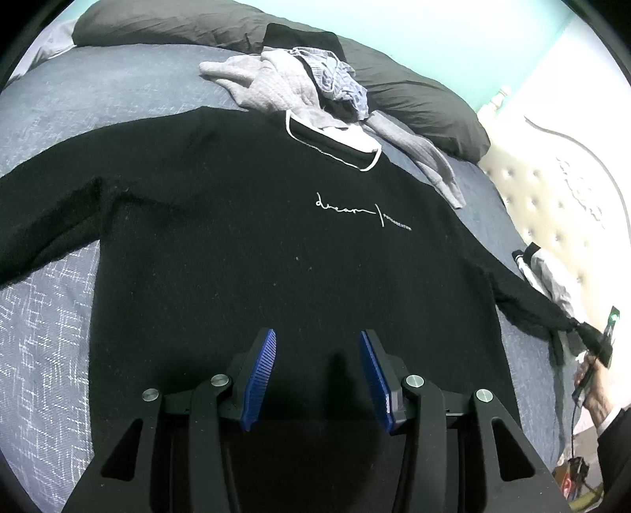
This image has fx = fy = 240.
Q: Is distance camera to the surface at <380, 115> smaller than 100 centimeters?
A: Yes.
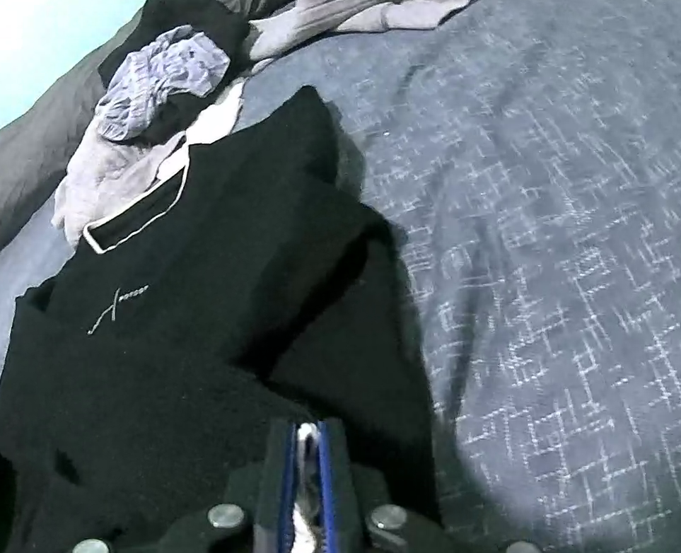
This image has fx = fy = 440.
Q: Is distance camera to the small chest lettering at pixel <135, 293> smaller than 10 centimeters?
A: No.
